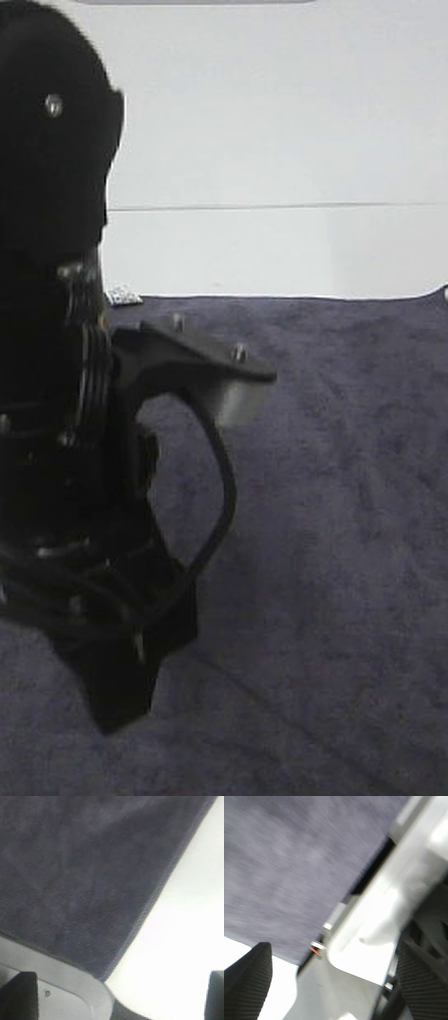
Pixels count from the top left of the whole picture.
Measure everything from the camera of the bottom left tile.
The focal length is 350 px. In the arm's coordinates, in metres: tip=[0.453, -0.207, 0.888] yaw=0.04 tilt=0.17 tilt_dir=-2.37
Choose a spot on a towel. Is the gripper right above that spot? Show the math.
Towel: at (37, 841)
Going straight down, the gripper lands at: (143, 859)
Offset right in the image ≈ -0.076 m
Offset up in the image ≈ 0.007 m
Image right, in the arm's axes = (cos(yaw), sin(yaw)) = (cos(0.04), sin(0.04)) = (0.999, 0.040)
Image up, in the arm's axes = (-sin(yaw), cos(yaw)) = (-0.040, 0.999)
Move = offset right · image right + offset up · image up = -0.076 · (0.999, 0.040) + 0.007 · (-0.040, 0.999) = (-0.076, 0.004) m
Target = tip + move = (0.453, -0.207) + (-0.076, 0.004) = (0.377, -0.203) m
Length of the move = √((-0.076)² + 0.004²) = 0.076 m
Lined up (within 0.02 m)? 0.076 ≥ 0.02, so no
